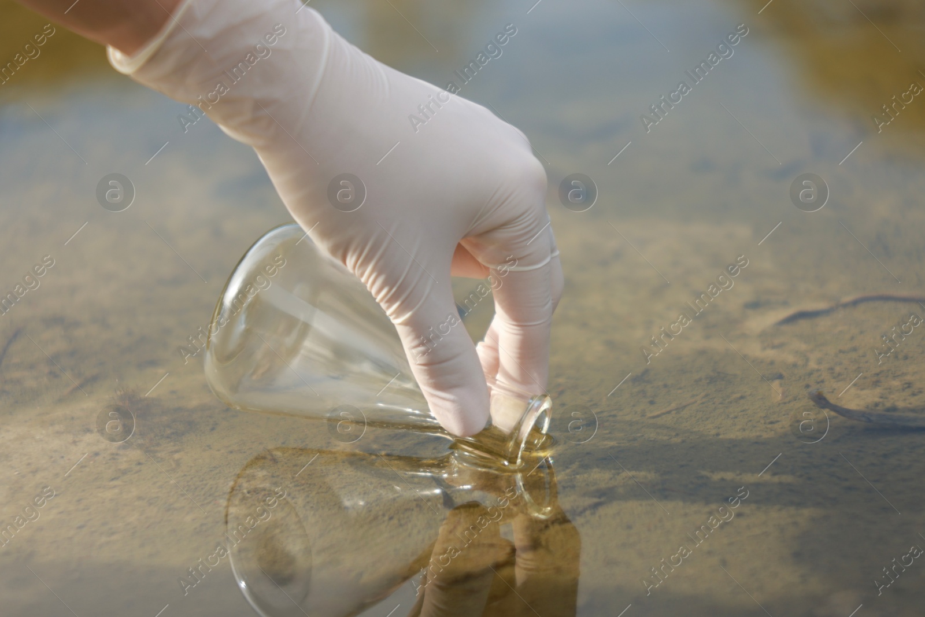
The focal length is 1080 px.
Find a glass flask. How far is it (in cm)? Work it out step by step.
Position in the image: (337, 353)
Edge pixels: (221, 295), (546, 448)
Size in pixels = √((546 − 221)² + (448 − 295)²) = 359 px
Actual size ≈ 12.8 cm
Depth = focal length × actual size / size in pixels = 1080 × 12.8 / 359 = 38.5 cm
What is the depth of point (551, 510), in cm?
35.8
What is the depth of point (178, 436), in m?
0.41
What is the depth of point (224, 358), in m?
0.38
